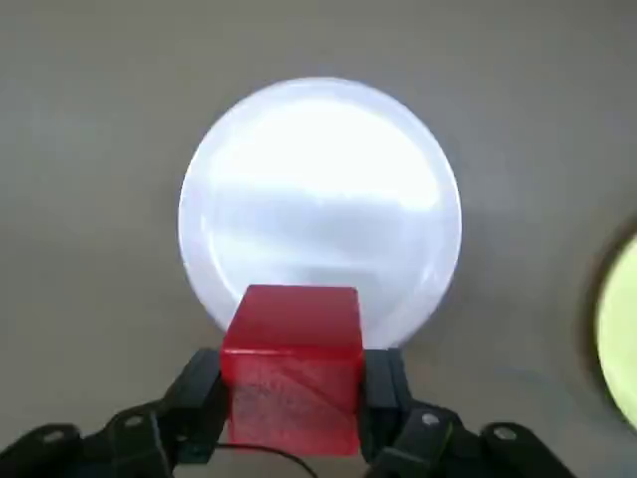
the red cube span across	1.7 inches
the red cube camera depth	4.7 inches
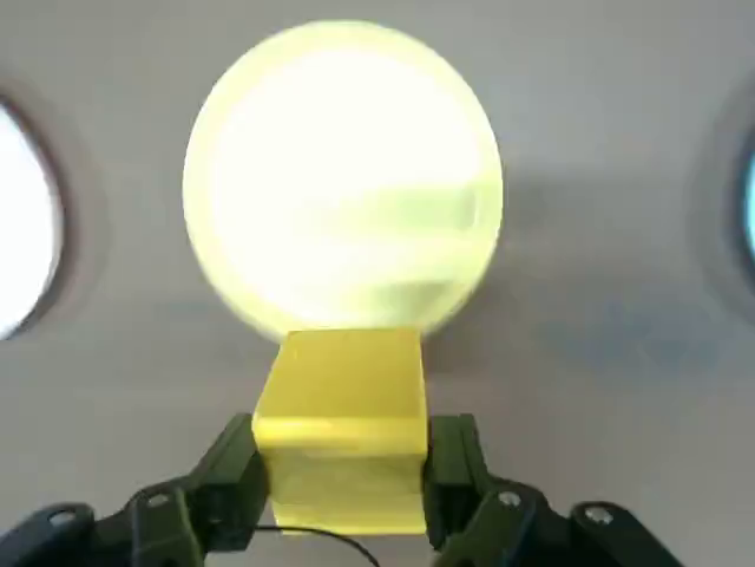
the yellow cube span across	1.8 inches
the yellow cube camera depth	4.6 inches
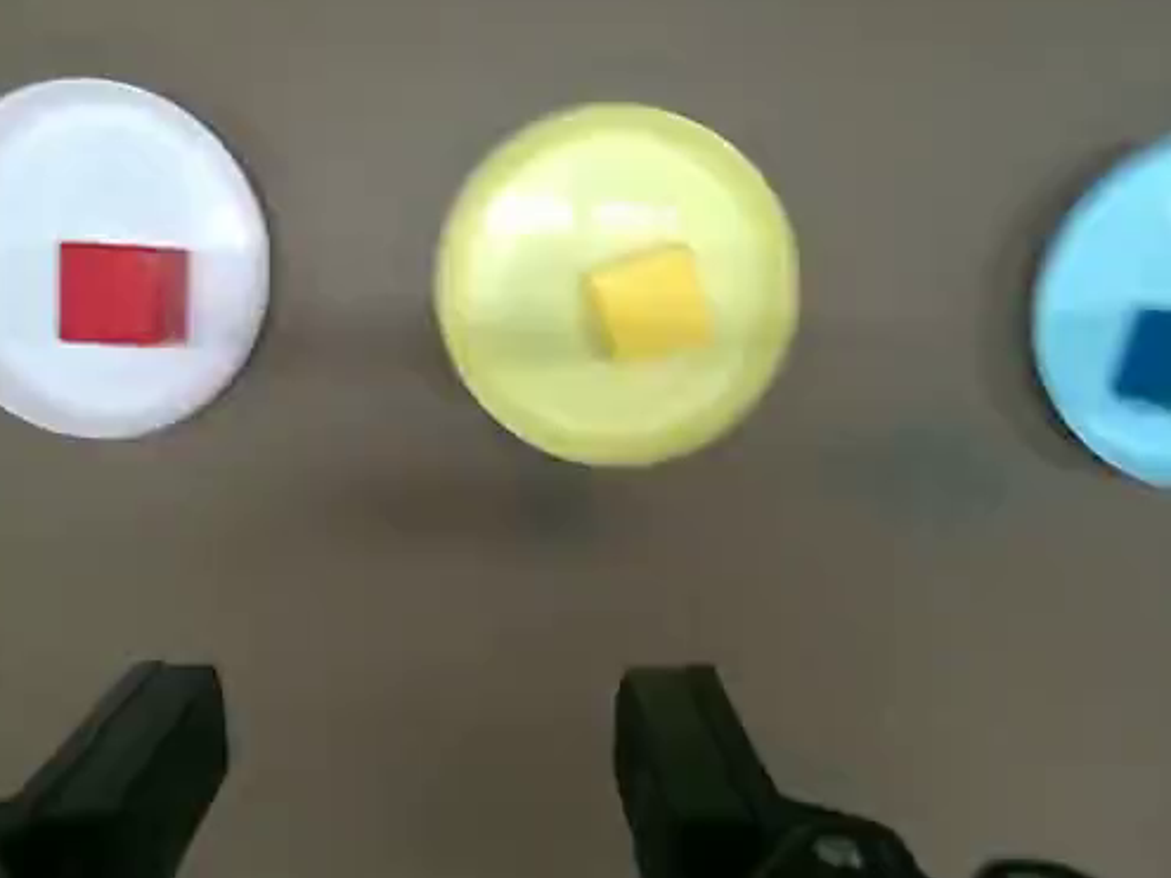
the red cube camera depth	17.1 inches
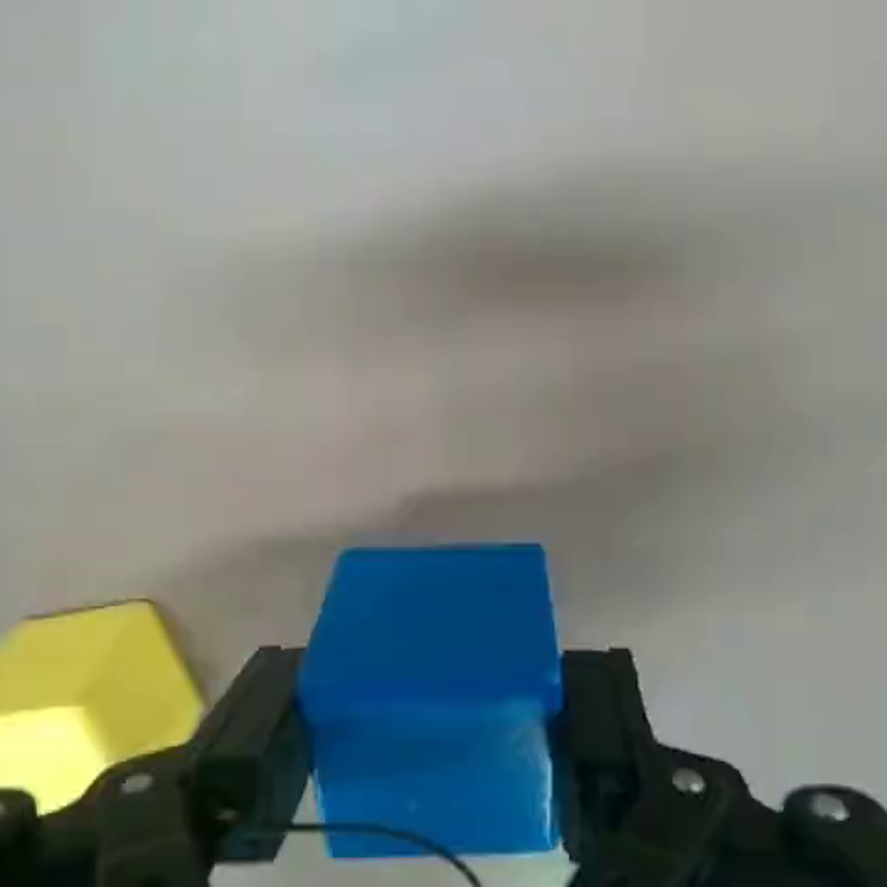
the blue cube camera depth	4.7 inches
